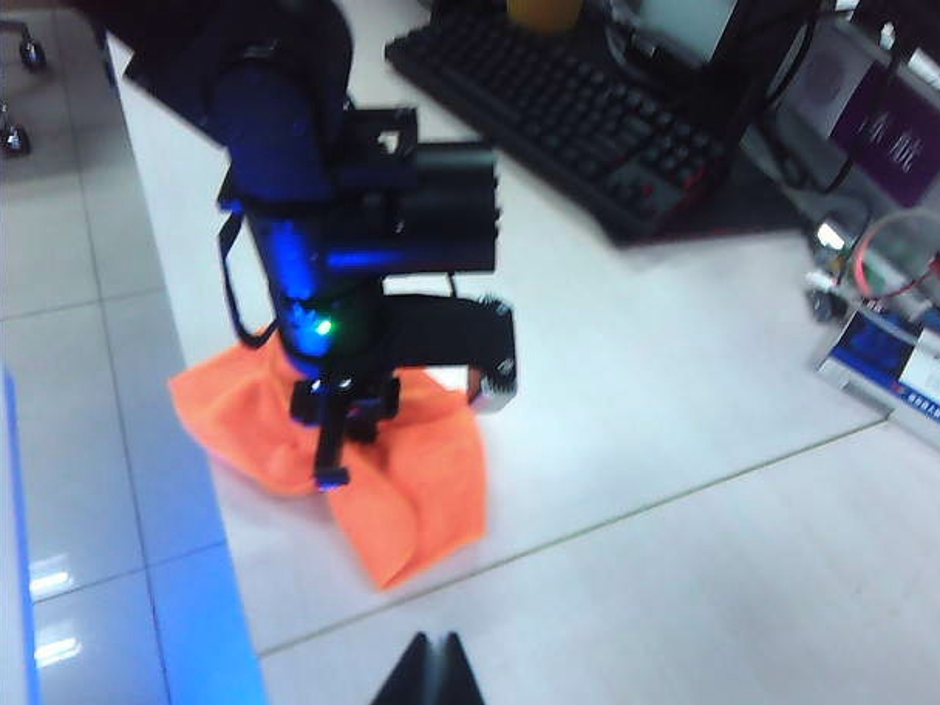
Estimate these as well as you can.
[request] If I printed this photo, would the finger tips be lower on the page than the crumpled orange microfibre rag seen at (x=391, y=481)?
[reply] Yes.
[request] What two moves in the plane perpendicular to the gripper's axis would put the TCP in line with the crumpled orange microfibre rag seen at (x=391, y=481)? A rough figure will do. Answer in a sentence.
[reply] The alignment correction needed for the crumpled orange microfibre rag seen at (x=391, y=481) in the gripper's own frame is 0.06 m to the left and 0.20 m down.
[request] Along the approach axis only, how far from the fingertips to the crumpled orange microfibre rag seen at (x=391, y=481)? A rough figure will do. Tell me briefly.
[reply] Around 0.27 m forward.
